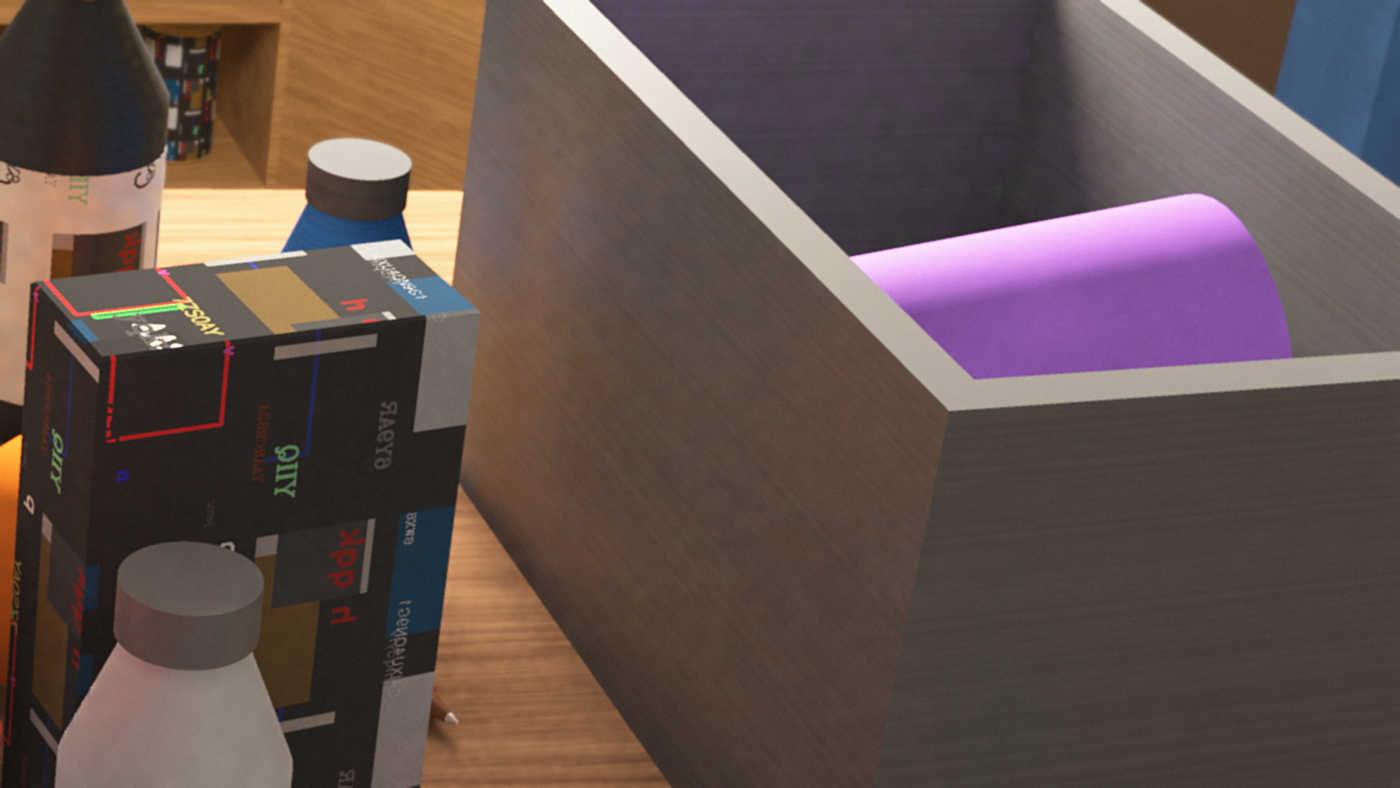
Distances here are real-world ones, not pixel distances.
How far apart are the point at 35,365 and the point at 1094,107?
1.390ft

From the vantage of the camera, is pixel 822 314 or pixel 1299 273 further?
pixel 1299 273

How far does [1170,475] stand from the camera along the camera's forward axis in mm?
768

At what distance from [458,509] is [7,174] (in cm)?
17.2

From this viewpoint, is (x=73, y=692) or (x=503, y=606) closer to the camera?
(x=73, y=692)

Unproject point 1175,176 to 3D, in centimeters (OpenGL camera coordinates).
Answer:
(14.4, 6.6, -97.7)

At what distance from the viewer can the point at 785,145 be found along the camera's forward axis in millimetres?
1029

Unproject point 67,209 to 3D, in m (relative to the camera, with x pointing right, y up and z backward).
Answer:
(-0.190, 0.055, -0.968)

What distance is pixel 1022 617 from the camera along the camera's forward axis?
770mm

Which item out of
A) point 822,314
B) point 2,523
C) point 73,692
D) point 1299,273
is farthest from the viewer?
point 1299,273

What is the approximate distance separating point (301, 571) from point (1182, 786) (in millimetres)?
241

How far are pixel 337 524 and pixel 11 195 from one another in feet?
0.953

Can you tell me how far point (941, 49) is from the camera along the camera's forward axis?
103.6 cm

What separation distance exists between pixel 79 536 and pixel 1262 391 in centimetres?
27.9

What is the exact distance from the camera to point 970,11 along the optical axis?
103.3 cm

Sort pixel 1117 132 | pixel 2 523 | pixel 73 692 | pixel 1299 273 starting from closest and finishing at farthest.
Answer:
pixel 73 692 → pixel 2 523 → pixel 1299 273 → pixel 1117 132

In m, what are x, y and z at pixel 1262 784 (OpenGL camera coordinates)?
(0.145, -0.101, -0.831)

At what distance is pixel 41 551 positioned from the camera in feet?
2.333

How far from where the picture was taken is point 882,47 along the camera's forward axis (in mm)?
1026

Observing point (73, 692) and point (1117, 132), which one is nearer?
point (73, 692)

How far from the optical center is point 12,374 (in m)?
0.993

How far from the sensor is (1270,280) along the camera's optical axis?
842 millimetres

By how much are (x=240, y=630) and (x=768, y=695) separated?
20.3 cm
